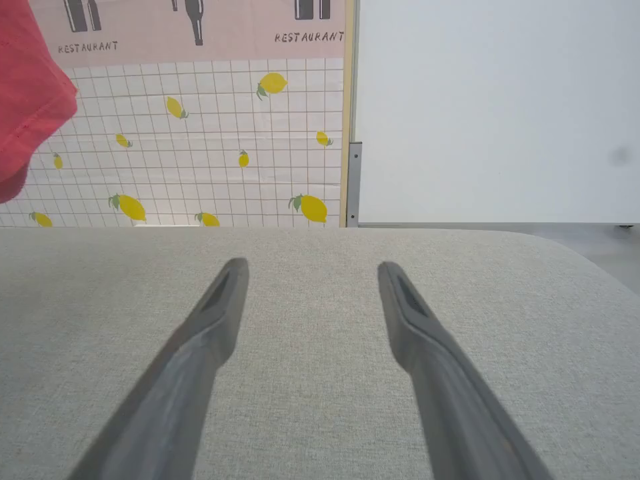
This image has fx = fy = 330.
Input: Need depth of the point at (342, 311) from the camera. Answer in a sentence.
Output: Looking through the camera, the point at (342, 311) is about 31.8cm away.
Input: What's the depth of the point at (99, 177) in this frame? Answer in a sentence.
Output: Relative to the camera, the point at (99, 177) sits at a depth of 98.9cm.
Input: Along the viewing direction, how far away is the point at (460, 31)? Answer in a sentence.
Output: The depth of the point at (460, 31) is 91.5cm.
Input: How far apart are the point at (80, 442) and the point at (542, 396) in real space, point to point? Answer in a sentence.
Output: As the crow flies, the point at (80, 442) to the point at (542, 396) is 32.3cm.
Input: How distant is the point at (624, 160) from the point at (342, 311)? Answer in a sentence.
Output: The 3D distance between the point at (342, 311) and the point at (624, 160) comes to 125.2cm.
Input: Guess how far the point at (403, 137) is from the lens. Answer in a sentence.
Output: The range from the camera to the point at (403, 137) is 104.7cm.
